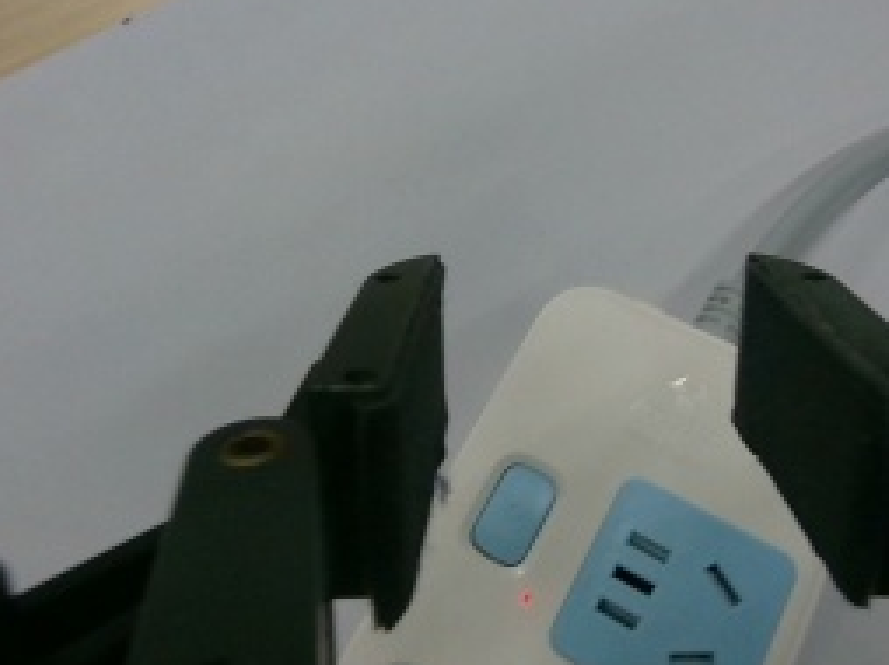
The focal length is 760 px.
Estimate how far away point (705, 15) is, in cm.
23.6
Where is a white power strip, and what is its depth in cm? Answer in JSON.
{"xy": [649, 540], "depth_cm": 14.0}
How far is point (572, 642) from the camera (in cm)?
13.3
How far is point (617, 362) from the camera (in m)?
0.16
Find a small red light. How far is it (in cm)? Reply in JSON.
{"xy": [526, 596], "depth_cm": 13.7}
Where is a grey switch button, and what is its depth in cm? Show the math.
Location: (516, 512)
Endpoints: (491, 559), (534, 471)
Size in pixels = √((534 − 491)² + (559 − 471)²) = 98 px
Actual size ≈ 1.8 cm
Distance from the camera = focal length × actual size ÷ size in pixels = 760 × 1.8 ÷ 98 = 14.0 cm
